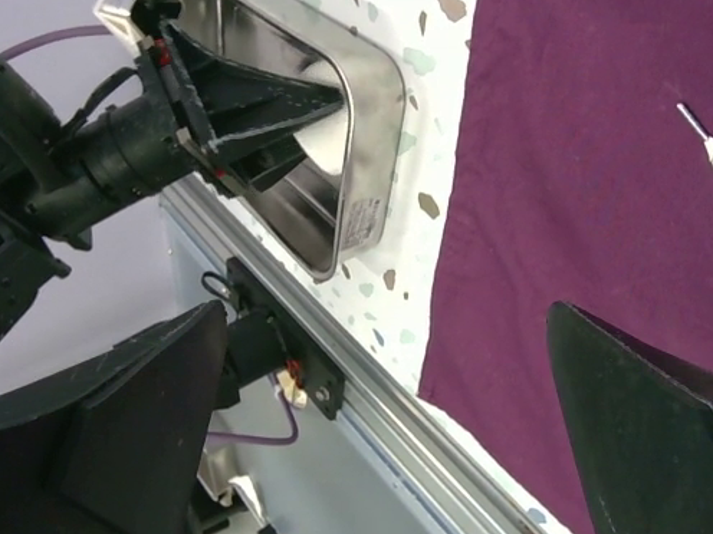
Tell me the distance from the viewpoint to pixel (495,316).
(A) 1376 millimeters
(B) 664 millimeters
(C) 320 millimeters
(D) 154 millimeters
C
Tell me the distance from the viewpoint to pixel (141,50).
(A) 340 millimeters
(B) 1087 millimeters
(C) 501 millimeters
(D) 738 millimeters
A
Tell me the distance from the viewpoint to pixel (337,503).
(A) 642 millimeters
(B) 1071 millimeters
A
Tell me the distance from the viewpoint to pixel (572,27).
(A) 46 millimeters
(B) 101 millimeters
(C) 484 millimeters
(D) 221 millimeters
D
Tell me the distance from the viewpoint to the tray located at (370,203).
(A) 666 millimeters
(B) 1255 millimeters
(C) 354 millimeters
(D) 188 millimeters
C
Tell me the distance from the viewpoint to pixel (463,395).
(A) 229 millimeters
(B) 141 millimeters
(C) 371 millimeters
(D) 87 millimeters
C
